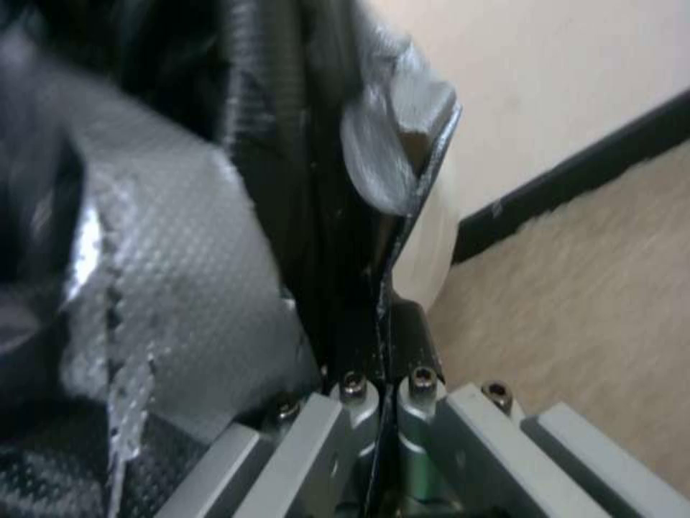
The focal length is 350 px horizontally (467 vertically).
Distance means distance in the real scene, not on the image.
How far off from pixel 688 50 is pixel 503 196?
21.7 cm

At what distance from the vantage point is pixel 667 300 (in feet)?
1.09

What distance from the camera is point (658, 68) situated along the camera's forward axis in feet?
1.29

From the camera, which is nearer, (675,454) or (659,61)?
(675,454)

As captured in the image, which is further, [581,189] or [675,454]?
[581,189]

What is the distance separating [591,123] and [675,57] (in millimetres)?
87

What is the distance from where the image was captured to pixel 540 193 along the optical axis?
46.6 cm

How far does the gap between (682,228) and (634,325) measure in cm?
9.9

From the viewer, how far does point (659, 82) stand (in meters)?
0.40

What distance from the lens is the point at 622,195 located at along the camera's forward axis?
412mm

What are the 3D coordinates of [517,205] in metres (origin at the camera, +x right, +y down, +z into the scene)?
(0.239, -0.057, 0.477)

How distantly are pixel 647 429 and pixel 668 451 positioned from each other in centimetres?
1.6

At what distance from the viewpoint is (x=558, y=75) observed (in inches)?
15.64

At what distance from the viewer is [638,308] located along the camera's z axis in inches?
13.56

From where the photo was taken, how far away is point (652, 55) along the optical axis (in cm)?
38.5

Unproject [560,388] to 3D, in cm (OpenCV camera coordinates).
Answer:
(22.2, 9.8, 35.5)

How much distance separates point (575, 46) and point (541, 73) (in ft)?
0.12

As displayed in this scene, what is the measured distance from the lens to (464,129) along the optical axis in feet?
1.42

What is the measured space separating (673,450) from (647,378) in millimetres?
49

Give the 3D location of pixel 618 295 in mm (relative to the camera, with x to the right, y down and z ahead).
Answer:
(287, 27, 361)
